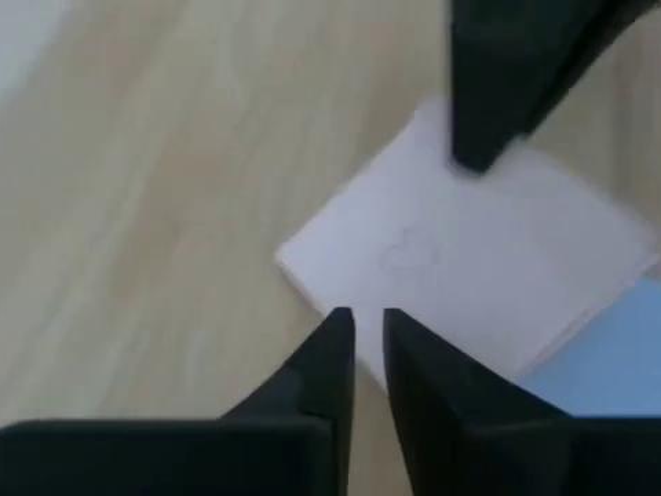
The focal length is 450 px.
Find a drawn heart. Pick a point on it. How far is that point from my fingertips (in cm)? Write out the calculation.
Where the fingertips would meet: pixel (371, 330), depth ≈ 11.0 cm
Drawn heart: pixel (411, 255), depth ≈ 12.8 cm
Ahead = object depth - fingertip depth = 12.8 - 11.0 = 1.8 cm
Right of the fingertips ≈ 1.3 cm
Down from the fingertips ≈ -1.8 cm
Total distance = sqrt(ahead^2 + right^2 + down^2) = sqrt(1.8^2 + 1.3^2 + (-1.8)^2) = 2.9 cm
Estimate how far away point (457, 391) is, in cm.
6.6
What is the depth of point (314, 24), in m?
0.195
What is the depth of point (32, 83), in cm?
17.7
